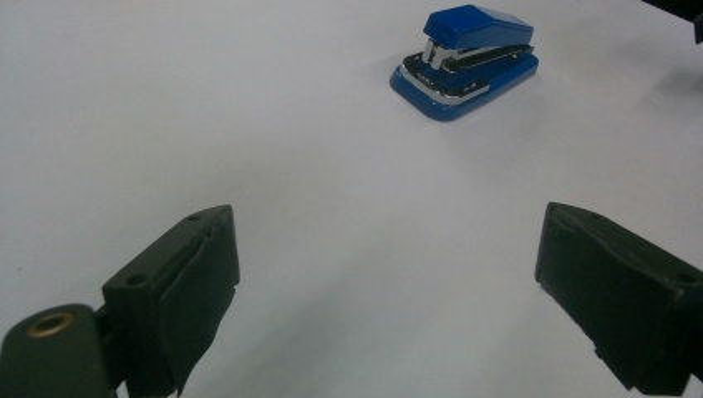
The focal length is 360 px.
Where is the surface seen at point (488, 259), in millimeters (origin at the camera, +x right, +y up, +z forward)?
(68, -30, 179)

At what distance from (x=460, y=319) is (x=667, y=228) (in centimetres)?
15.7

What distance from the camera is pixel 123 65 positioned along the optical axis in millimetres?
224

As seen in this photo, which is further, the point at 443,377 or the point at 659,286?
the point at 443,377

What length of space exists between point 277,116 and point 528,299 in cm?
16.8

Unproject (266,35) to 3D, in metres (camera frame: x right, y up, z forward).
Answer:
(-0.065, 0.124, 0.271)

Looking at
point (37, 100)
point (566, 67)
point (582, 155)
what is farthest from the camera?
point (566, 67)

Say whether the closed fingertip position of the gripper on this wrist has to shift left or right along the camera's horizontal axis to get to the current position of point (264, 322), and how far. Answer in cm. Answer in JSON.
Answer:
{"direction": "left", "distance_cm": 4.5}

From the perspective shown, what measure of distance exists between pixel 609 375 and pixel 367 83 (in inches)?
8.33

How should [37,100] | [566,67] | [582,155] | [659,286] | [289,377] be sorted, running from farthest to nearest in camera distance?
1. [566,67]
2. [582,155]
3. [37,100]
4. [289,377]
5. [659,286]

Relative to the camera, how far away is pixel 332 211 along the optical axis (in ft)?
0.597

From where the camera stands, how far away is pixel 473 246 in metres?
0.182

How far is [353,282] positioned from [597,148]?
0.683 feet

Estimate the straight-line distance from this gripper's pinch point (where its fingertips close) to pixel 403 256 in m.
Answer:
0.064

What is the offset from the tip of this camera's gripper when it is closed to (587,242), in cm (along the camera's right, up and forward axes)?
(4.0, -0.2, -3.8)

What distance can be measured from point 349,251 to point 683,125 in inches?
12.21

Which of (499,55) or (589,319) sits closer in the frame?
(589,319)

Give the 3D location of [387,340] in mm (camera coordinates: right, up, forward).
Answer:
(14, -58, 147)

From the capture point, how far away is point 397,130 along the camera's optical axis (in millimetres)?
228

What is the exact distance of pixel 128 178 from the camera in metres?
0.174

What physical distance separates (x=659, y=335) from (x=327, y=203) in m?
0.141

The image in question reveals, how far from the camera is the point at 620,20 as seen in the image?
41.0 centimetres

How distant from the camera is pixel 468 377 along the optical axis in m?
0.143

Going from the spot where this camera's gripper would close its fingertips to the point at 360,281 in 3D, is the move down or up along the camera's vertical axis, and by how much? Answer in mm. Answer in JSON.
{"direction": "down", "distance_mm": 29}

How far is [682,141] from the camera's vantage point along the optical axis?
0.275 m

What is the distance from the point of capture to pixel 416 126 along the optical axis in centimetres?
23.4
